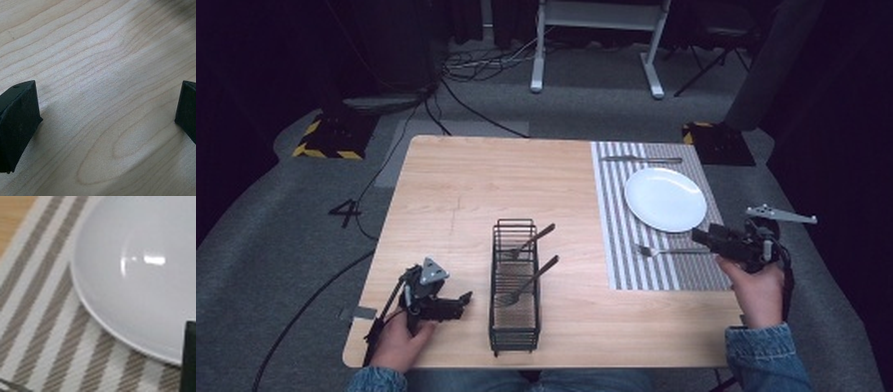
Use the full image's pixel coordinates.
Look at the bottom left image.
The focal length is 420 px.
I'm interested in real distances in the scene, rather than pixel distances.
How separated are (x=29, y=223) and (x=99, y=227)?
0.073 metres

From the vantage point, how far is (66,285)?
1.017 feet

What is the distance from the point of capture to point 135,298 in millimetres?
287

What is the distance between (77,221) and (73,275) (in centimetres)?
8.2

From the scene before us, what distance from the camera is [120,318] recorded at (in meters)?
0.269

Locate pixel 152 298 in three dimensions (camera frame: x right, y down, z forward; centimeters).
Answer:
(3.6, 0.4, 28.6)

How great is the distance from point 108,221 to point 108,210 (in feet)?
0.035

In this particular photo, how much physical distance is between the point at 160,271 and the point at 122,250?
0.113ft

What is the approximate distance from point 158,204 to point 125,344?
0.128 meters

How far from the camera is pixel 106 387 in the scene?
252 millimetres

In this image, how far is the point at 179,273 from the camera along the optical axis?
0.297 metres

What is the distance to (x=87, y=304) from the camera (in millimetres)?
270

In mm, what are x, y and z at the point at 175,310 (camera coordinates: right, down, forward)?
(49, 11, 278)

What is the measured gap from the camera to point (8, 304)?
1.007 ft

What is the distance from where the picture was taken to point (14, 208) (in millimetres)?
381

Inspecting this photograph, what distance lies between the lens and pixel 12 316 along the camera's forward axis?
29.9cm

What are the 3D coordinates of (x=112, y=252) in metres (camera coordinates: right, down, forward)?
(0.009, -0.030, 0.313)
